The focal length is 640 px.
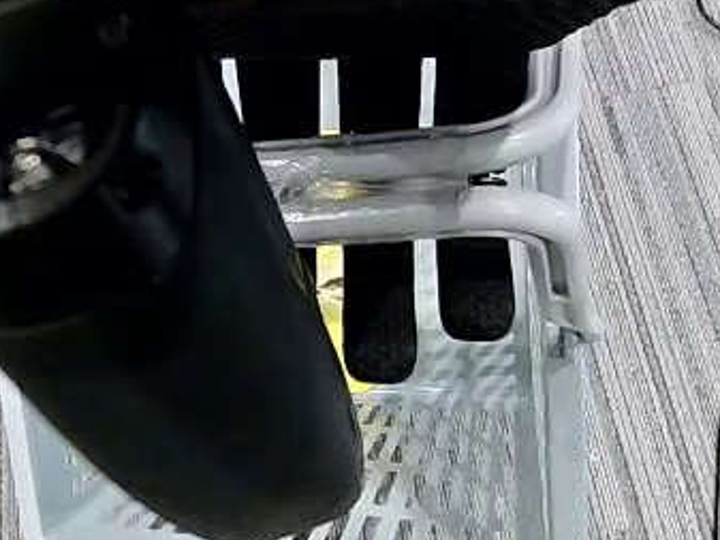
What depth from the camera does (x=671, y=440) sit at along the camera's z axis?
24.01 inches

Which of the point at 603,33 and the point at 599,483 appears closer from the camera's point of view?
the point at 599,483

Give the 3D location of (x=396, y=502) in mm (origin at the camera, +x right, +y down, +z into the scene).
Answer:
(19, 126, 354)

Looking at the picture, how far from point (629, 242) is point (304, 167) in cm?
61.3

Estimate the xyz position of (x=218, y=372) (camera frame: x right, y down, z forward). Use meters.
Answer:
(-0.014, 0.010, 0.064)

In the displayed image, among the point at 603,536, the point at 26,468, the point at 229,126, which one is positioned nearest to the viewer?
the point at 229,126

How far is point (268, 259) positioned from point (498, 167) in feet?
0.20

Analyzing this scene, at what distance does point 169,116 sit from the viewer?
2.12 inches

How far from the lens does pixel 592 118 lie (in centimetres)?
69.3

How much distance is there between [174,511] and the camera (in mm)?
77

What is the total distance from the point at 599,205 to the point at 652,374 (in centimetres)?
17.4

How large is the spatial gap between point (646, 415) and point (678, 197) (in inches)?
8.85

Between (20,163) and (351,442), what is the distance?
5.7cm

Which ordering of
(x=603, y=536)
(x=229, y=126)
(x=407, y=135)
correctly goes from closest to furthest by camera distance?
1. (x=229, y=126)
2. (x=407, y=135)
3. (x=603, y=536)

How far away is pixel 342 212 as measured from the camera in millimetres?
111

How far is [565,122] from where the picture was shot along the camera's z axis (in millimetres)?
116

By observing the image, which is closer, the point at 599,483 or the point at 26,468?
the point at 26,468

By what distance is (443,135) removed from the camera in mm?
108

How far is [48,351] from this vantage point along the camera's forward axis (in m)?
0.06

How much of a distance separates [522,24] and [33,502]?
0.34m

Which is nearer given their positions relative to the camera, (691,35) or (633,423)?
(633,423)

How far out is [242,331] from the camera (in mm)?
64

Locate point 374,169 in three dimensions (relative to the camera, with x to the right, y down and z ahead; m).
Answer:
(0.002, -0.017, 0.109)
